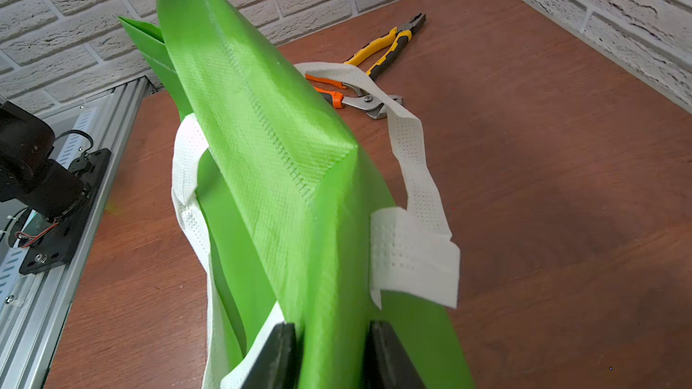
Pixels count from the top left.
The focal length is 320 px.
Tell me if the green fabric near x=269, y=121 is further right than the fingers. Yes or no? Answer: no
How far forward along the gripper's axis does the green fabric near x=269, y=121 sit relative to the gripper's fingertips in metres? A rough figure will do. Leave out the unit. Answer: 0.05
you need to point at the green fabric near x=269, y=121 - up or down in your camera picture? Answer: up
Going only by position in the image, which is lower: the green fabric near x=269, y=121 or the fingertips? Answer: the fingertips
